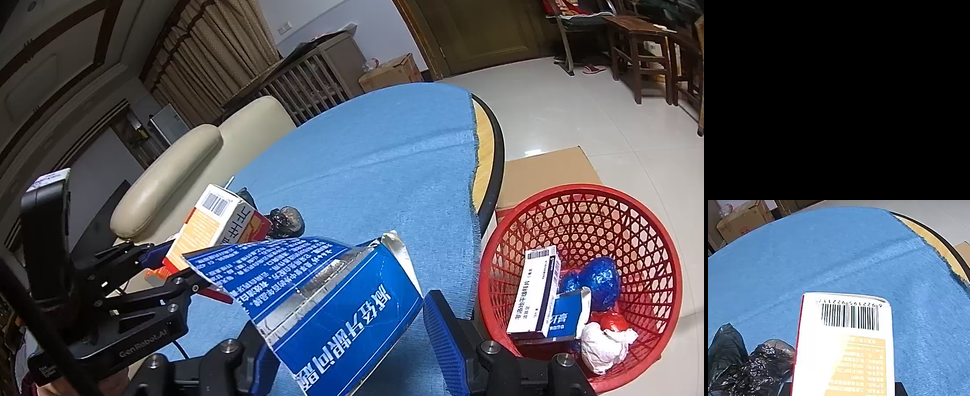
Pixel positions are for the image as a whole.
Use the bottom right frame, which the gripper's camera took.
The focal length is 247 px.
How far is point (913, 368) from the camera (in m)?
0.25
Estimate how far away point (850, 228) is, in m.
0.50
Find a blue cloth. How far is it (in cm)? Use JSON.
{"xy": [801, 275], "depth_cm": 43.9}
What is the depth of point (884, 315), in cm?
12.3
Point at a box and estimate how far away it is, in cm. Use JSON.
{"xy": [843, 371], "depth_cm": 10.5}
